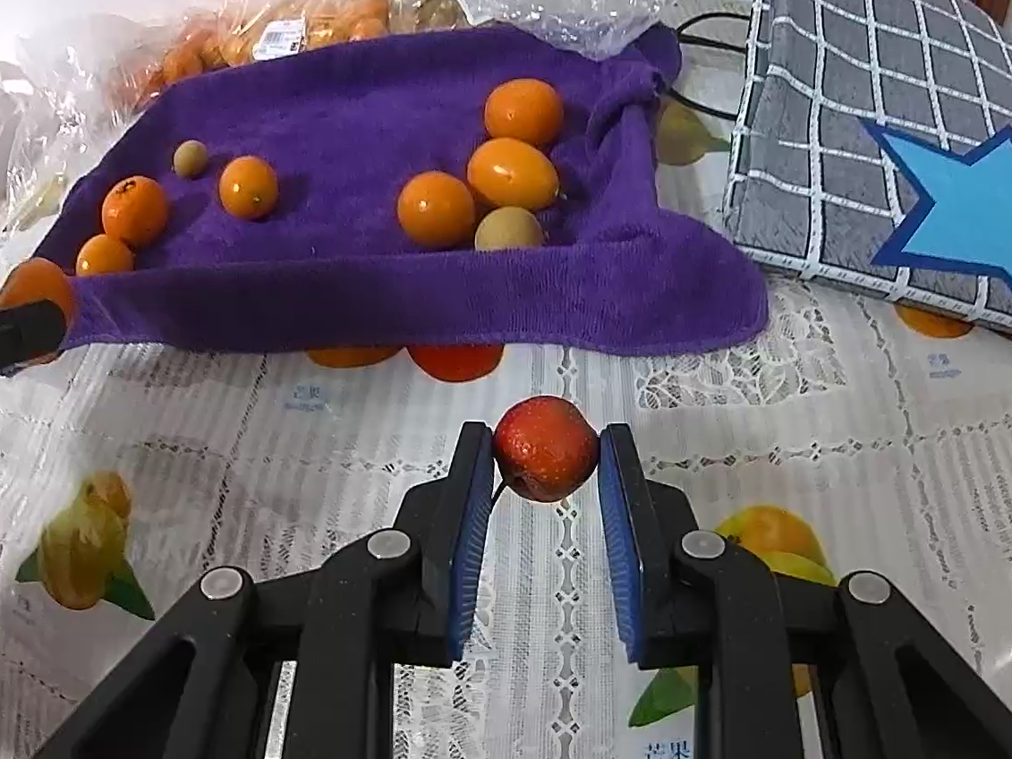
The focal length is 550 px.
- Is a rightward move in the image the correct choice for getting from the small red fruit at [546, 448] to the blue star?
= yes
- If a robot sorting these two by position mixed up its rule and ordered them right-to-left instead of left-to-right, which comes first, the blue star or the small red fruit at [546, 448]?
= the blue star
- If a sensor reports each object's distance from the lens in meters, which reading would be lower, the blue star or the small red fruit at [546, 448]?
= the small red fruit
